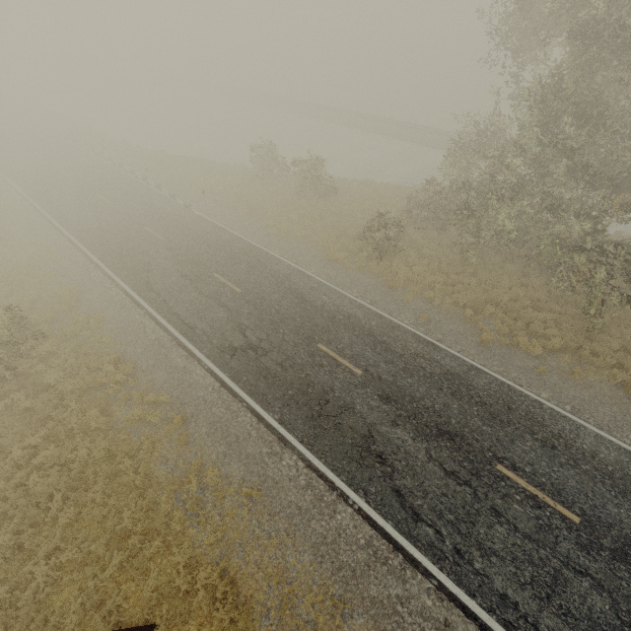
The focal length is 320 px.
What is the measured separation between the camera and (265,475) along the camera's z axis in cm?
973

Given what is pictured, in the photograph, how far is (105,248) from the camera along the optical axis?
1852cm

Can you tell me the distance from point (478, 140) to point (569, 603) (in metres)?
21.3

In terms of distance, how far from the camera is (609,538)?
845 centimetres

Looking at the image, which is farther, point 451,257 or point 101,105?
point 101,105

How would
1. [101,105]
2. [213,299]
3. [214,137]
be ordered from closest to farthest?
[213,299] < [214,137] < [101,105]

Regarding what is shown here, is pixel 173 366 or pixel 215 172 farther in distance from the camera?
pixel 215 172

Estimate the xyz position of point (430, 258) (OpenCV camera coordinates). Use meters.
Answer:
(6.67, -3.29, 18.33)

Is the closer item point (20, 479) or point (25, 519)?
point (25, 519)

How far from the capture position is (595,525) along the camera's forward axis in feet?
28.5

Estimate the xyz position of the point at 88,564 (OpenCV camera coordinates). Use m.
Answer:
(-5.94, 6.50, 8.24)

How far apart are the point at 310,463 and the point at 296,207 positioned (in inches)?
709

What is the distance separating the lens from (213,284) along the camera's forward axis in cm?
1614

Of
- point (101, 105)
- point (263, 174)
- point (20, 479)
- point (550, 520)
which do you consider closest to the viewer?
point (550, 520)

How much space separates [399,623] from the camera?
7.40 meters

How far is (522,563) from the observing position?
8.06m

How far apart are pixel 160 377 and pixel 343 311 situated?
27.1 feet

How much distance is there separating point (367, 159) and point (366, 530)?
3359 cm

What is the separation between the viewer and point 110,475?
31.5 feet

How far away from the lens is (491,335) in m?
14.0
